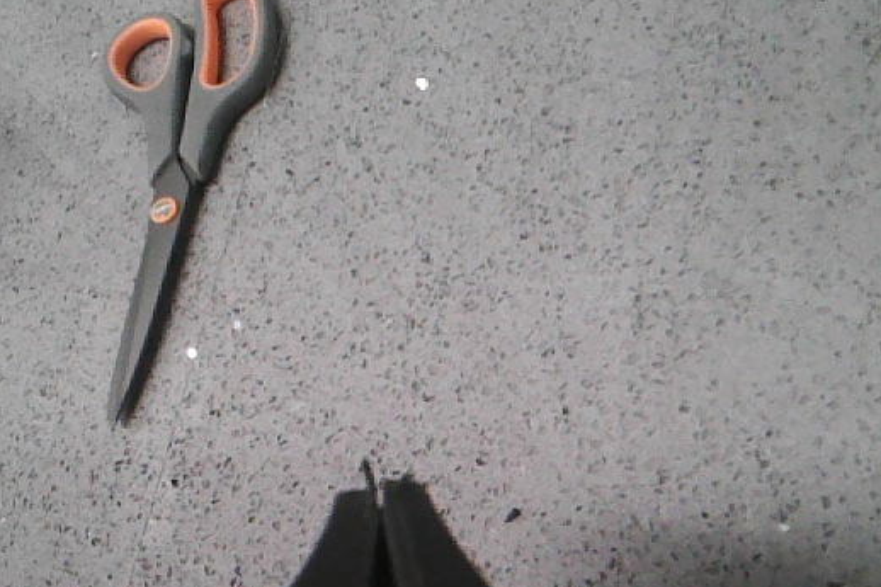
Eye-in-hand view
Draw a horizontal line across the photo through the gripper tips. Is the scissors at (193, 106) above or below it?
Above.
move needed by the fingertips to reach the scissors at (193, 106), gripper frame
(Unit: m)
Left by 0.071 m, up by 0.036 m, forward by 0.233 m.
